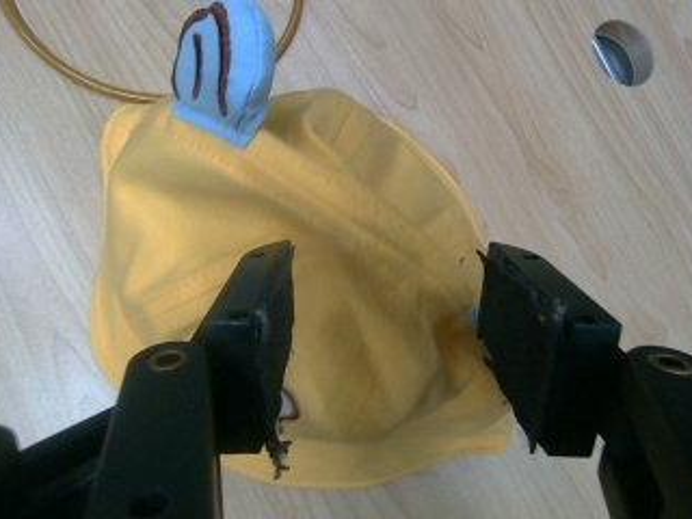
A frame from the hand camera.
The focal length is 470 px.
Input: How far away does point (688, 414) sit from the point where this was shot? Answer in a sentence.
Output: The estimated depth of point (688, 414) from the camera is 5.9 centimetres.
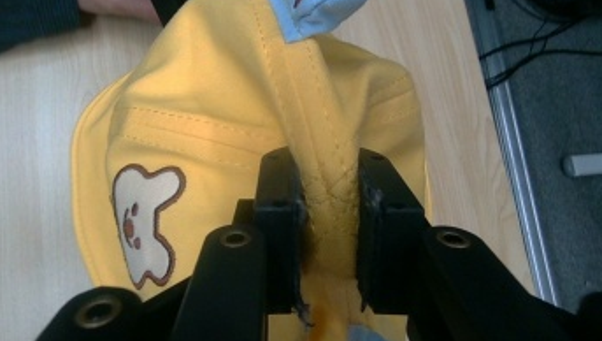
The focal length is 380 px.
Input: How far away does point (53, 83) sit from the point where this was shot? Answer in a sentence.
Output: The estimated depth of point (53, 83) from the camera is 35.4 centimetres.
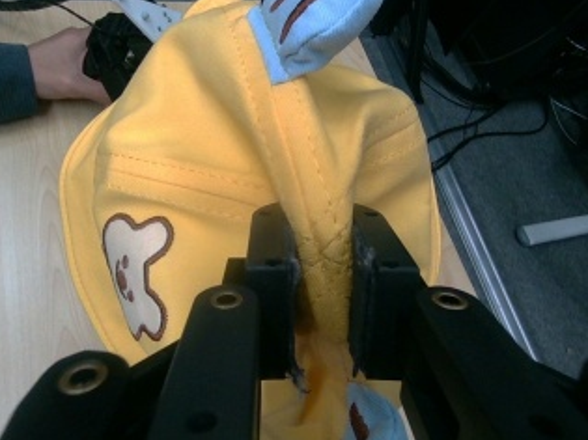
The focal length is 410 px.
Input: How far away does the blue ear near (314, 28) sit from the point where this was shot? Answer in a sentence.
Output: The estimated depth of the blue ear near (314, 28) from the camera is 8.7 centimetres.
